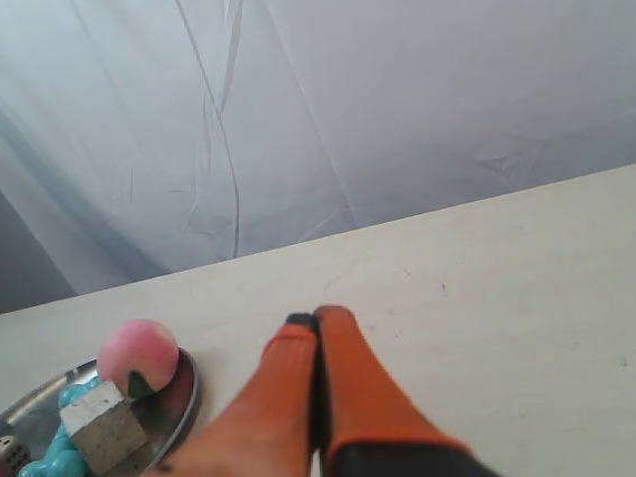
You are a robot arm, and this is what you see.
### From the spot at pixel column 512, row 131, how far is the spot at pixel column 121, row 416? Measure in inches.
22.9 in

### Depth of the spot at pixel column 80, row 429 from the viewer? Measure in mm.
459 mm

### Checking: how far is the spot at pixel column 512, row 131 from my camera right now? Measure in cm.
73.6 cm

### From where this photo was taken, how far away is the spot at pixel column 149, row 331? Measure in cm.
54.9 cm

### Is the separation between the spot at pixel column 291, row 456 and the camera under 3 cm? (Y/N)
N

